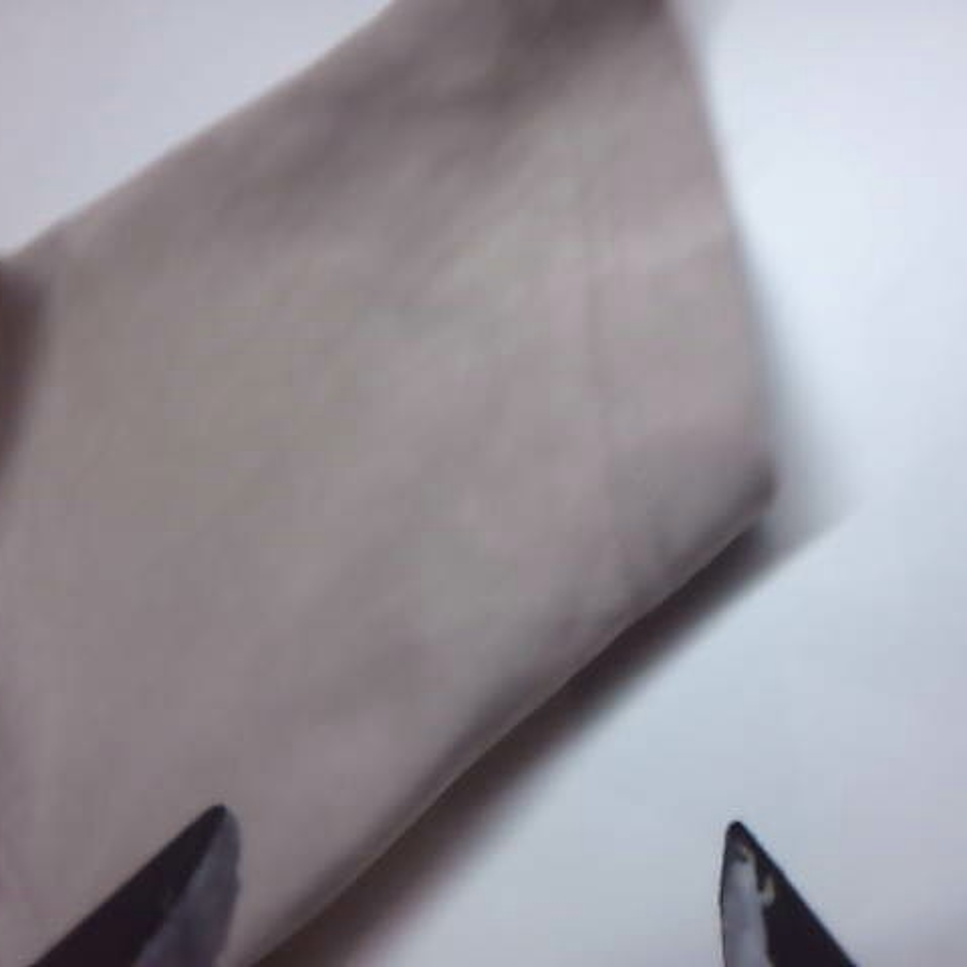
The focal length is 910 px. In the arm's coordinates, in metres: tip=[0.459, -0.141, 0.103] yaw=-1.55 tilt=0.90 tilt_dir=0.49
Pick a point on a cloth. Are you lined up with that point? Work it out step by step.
Cloth: at (319, 444)
Going straight down, the gripper lands at: (700, 789)
Offset right in the picture ~ -0.080 m
Offset up in the picture ~ 0.065 m
Picture right, in the arm's axes = (cos(yaw), sin(yaw)) = (cos(-1.55), sin(-1.55)) = (0.021, -1.000)
Picture up, in the arm's axes = (-sin(yaw), cos(yaw)) = (1.000, 0.021)
Move = offset right * picture right + offset up * picture up = -0.080 * (0.021, -1.000) + 0.065 * (1.000, 0.021) = (0.063, 0.081) m
Target = tip + move = (0.459, -0.141) + (0.063, 0.081) = (0.522, -0.060) m
Distance to move = sqrt(0.063**2 + 0.081**2) = 0.103 m
Lined up (within 0.02 m)? 0.103 >= 0.02, so no
